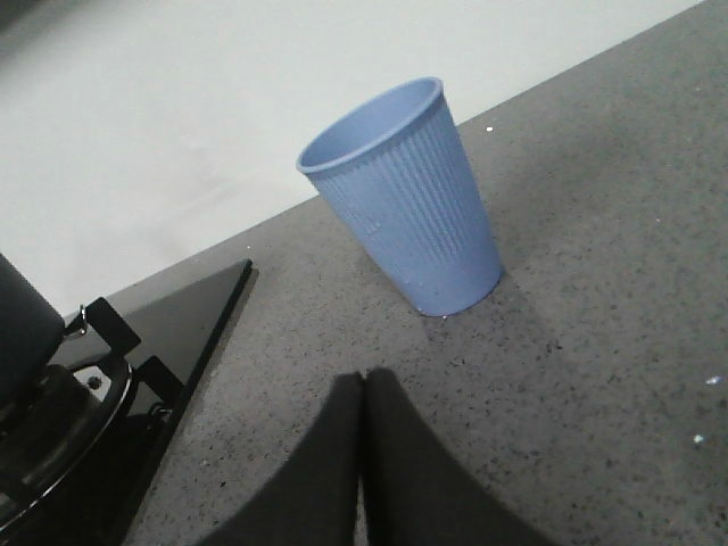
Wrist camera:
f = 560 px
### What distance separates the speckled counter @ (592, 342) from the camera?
23.4 centimeters.

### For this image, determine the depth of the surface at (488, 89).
54.1 centimeters.

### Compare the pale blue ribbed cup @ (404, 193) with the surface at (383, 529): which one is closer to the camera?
The surface at (383, 529).

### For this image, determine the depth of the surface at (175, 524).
27.6 centimeters.

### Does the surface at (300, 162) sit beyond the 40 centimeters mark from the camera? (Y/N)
N.

